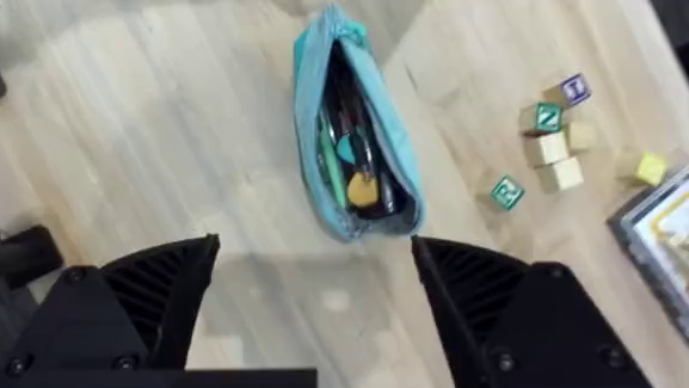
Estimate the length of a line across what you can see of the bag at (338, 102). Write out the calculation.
Physical span ≈ 22.1 cm
Edges: (315, 22), (377, 231)
Apparent span = sqrt((377 - 315)^2 + (231 - 22)^2) = 218 px
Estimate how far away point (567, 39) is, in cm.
51.0
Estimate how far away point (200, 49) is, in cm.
45.2
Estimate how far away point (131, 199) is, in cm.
44.0
